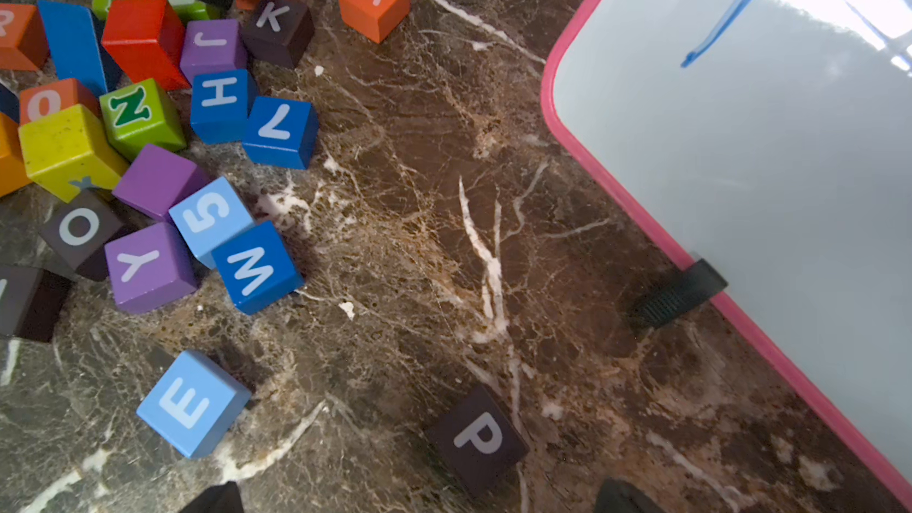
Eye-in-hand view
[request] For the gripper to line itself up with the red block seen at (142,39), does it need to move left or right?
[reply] left
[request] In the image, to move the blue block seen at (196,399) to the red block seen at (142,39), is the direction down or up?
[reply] up
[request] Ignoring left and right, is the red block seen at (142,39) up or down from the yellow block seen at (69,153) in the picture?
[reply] up
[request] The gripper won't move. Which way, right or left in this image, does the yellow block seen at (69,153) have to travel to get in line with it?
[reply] right
